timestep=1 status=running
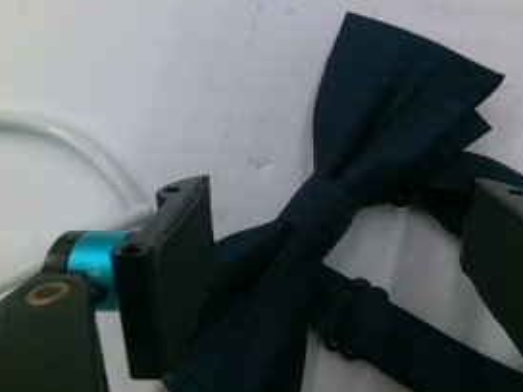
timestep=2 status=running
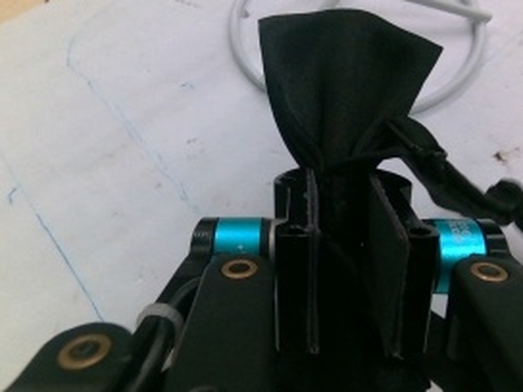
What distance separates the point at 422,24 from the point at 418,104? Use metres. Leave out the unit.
0.060

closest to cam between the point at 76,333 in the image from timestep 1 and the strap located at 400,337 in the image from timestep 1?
point at 76,333 in the image from timestep 1

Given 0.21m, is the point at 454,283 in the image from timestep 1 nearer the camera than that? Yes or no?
Yes.

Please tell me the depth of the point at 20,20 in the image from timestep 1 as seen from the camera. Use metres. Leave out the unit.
0.158

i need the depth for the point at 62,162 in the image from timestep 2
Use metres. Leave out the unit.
0.201

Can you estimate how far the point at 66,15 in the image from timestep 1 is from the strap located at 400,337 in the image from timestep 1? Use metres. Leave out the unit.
0.155

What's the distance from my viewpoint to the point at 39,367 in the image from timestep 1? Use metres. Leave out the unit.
0.051

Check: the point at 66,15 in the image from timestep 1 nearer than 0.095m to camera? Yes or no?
No.

